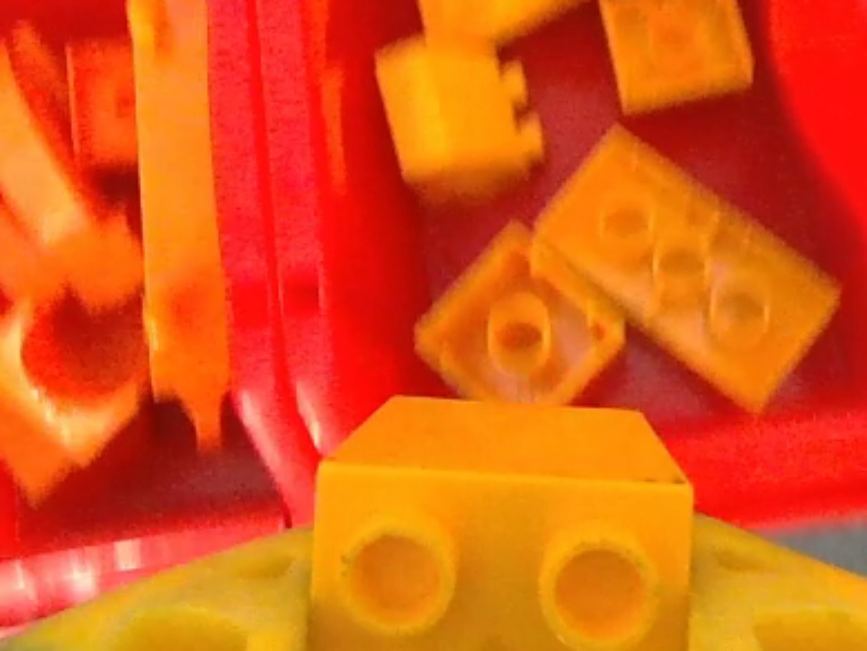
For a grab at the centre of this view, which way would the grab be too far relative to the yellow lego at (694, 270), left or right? left
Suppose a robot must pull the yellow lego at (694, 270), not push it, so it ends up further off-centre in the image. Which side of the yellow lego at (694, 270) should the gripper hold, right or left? right
